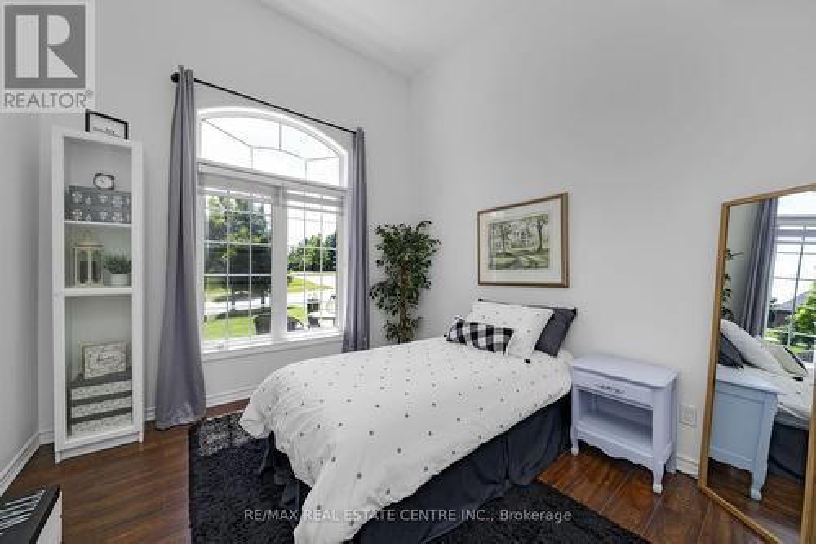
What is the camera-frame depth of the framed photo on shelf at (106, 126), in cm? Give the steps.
Edges: (84, 120), (129, 129)
Actual size across the view ≈ 31.7 cm
Apparent size = √((129 - 84)² + (129 - 120)²) = 46 px
Focal length ≈ 320 px
Distance from the camera = focal length × actual size / apparent size = 320 × 31.7 / 46 = 220.5 cm
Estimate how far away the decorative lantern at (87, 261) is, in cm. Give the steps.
Edges: (87, 230), (87, 286)
Actual size across the view ≈ 36.4 cm
Apparent size = 286 - 230 = 56 px
Distance from the camera = focal length × actual size / apparent size = 320 × 36.4 / 56 = 208.0 cm
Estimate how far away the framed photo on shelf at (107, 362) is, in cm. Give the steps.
Edges: (81, 360), (127, 360)
Actual size across the view ≈ 30.7 cm
Apparent size = 127 - 81 = 46 px
Distance from the camera = focal length × actual size / apparent size = 320 × 30.7 / 46 = 213.6 cm
